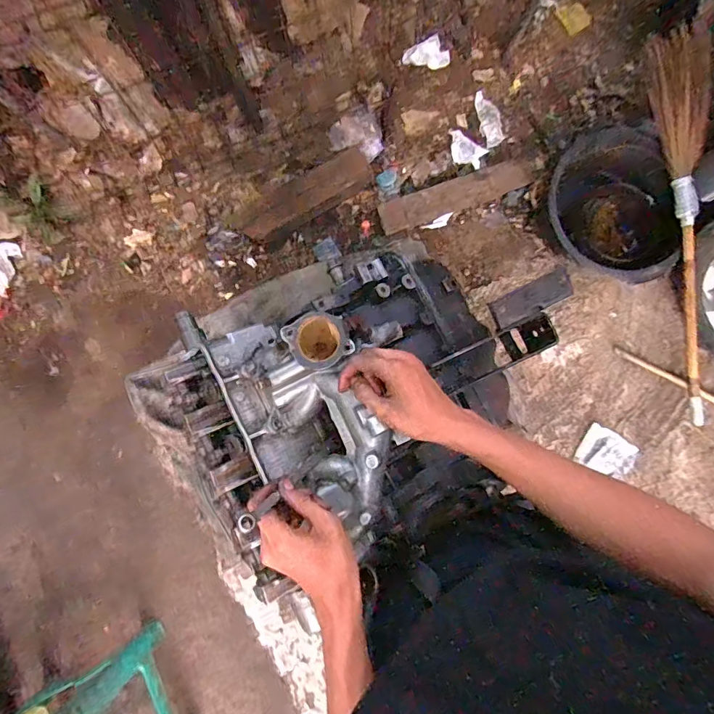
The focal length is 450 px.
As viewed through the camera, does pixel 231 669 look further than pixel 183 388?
Yes

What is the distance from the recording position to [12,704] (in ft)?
3.72

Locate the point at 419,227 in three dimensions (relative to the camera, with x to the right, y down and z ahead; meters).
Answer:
(0.197, -0.411, 1.417)

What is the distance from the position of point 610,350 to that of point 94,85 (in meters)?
1.58

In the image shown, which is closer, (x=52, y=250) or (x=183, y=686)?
(x=183, y=686)

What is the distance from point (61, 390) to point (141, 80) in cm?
89.9

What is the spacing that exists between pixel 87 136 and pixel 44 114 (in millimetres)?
103

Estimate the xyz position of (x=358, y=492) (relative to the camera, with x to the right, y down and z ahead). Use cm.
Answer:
(0.1, 15.0, 49.6)

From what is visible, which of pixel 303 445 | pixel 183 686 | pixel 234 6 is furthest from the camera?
pixel 183 686

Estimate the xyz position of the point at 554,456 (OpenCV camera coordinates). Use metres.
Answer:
(0.194, 0.098, 0.439)

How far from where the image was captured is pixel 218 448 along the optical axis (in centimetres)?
53.4

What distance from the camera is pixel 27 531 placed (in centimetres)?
122.9

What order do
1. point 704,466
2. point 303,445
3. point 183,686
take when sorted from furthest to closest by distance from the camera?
point 704,466 > point 183,686 > point 303,445

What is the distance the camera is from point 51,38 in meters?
0.91

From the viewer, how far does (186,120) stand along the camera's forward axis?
4.042 feet

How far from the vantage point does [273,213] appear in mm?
1403

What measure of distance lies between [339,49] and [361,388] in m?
1.16

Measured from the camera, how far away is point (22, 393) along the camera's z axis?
135.6 centimetres

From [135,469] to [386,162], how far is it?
1.20 m

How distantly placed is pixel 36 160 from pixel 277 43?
2.309 ft

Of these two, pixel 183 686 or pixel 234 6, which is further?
pixel 183 686

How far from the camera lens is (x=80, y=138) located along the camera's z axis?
3.829ft

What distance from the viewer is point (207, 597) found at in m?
1.27
